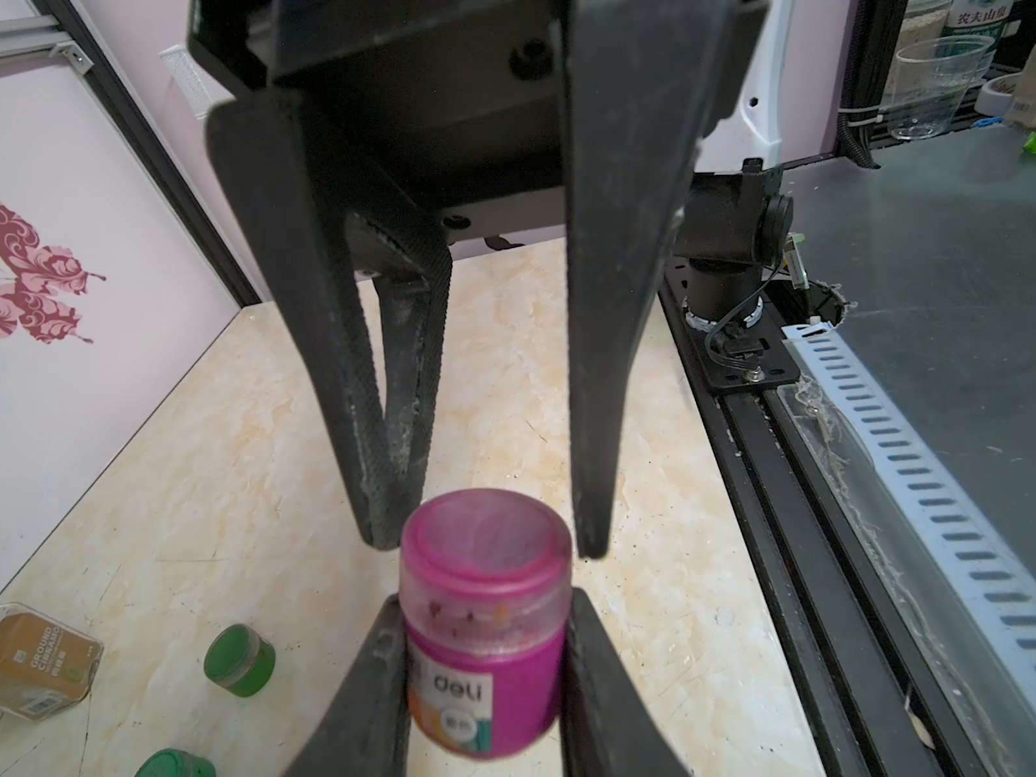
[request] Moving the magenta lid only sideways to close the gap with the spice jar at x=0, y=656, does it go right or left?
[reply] left
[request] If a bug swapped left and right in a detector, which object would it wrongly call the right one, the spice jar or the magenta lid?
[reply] the spice jar
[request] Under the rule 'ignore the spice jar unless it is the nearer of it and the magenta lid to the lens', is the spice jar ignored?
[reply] yes
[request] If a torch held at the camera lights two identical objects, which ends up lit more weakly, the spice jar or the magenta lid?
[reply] the spice jar
